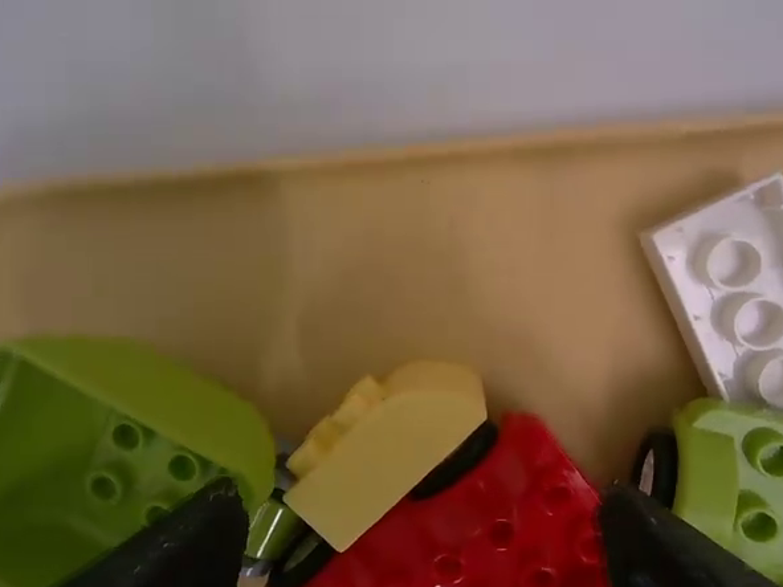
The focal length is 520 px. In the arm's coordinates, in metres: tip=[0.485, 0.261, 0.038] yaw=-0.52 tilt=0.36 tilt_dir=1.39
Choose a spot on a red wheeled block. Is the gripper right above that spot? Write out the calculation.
Red wheeled block: at (478, 561)
Where the gripper would land: (431, 460)
Offset right in the image ≈ 0.010 m
Offset up in the image ≈ -0.026 m
Image right, in the arm's axes = (cos(yaw), sin(yaw)) = (cos(-0.52), sin(-0.52)) = (0.868, -0.497)
Image up, in the arm's axes = (-sin(yaw), cos(yaw)) = (0.497, 0.868)
Move = offset right × image right + offset up × image up = 0.010 × (0.868, -0.497) + (-0.026) × (0.497, 0.868) = (-0.004, -0.028) m
New position = tip + move = (0.485, 0.261) + (-0.004, -0.028) = (0.481, 0.233) m
Distance to move = √((-0.004)² + (-0.028)²) = 0.028 m
Lined up (within 0.02 m)? 0.028 ≥ 0.02, so no
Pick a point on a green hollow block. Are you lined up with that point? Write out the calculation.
Green hollow block: at (142, 449)
Where the gripper would land: (431, 460)
Offset right in the image ≈ -0.067 m
Offset up in the image ≈ 0.003 m
Image right, in the arm's axes = (cos(yaw), sin(yaw)) = (cos(-0.52), sin(-0.52)) = (0.868, -0.497)
Image up, in the arm's axes = (-sin(yaw), cos(yaw)) = (0.497, 0.868)
Move = offset right × image right + offset up × image up = -0.067 × (0.868, -0.497) + 0.003 × (0.497, 0.868) = (-0.057, 0.036) m
New position = tip + move = (0.485, 0.261) + (-0.057, 0.036) = (0.428, 0.297) m
Distance to move = √((-0.057)² + 0.036²) = 0.067 m
Lined up (within 0.02 m)? 0.067 ≥ 0.02, so no
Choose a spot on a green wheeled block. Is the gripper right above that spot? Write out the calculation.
Green wheeled block: at (763, 489)
Where the gripper would land: (431, 460)
Offset right in the image ≈ 0.074 m
Offset up in the image ≈ -0.006 m
Image right, in the arm's axes = (cos(yaw), sin(yaw)) = (cos(-0.52), sin(-0.52)) = (0.868, -0.497)
Image up, in the arm's axes = (-sin(yaw), cos(yaw)) = (0.497, 0.868)
Move = offset right × image right + offset up × image up = 0.074 × (0.868, -0.497) + (-0.006) × (0.497, 0.868) = (0.061, -0.042) m
New position = tip + move = (0.485, 0.261) + (0.061, -0.042) = (0.546, 0.219) m
Distance to move = √(0.061² + (-0.042)²) = 0.074 m
Lined up (within 0.02 m)? 0.074 ≥ 0.02, so no
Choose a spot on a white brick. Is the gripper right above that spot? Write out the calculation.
White brick: at (750, 296)
Where the gripper would land: (431, 460)
Offset right in the image ≈ 0.074 m
Offset up in the image ≈ 0.036 m
Image right, in the arm's axes = (cos(yaw), sin(yaw)) = (cos(-0.52), sin(-0.52)) = (0.868, -0.497)
Image up, in the arm's axes = (-sin(yaw), cos(yaw)) = (0.497, 0.868)
Move = offset right × image right + offset up × image up = 0.074 × (0.868, -0.497) + 0.036 × (0.497, 0.868) = (0.082, -0.006) m
New position = tip + move = (0.485, 0.261) + (0.082, -0.006) = (0.567, 0.255) m
Distance to move = √(0.082² + (-0.006)²) = 0.082 m
Lined up (within 0.02 m)? 0.082 ≥ 0.02, so no
